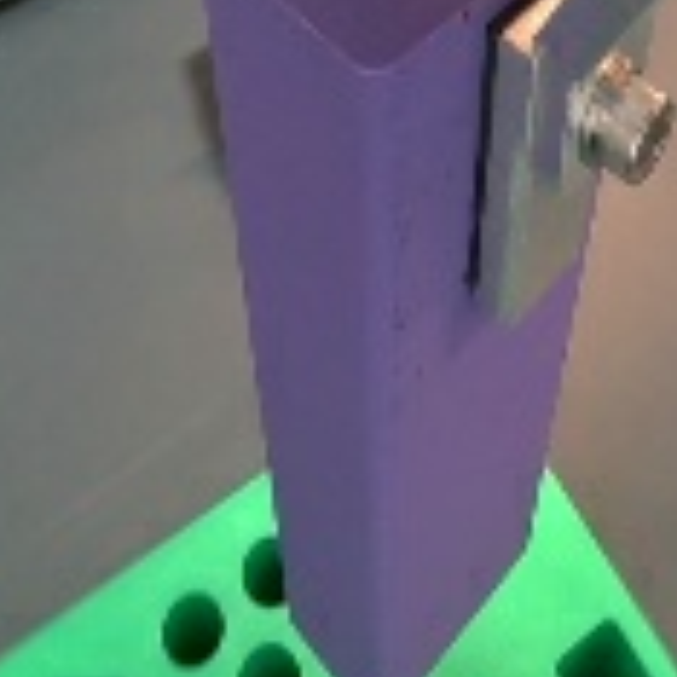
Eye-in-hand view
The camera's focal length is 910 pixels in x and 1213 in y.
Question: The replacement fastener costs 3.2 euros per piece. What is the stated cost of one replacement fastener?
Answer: The stated cost is 3.2 euros per piece.

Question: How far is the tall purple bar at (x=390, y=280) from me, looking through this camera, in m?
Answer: Roughly 0.130 m from the viewpoint.

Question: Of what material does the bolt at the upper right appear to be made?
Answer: The bolt appears to be made of metal.

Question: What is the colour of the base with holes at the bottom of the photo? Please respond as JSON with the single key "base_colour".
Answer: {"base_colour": "green"}

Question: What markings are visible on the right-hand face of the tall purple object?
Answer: Small dark specks

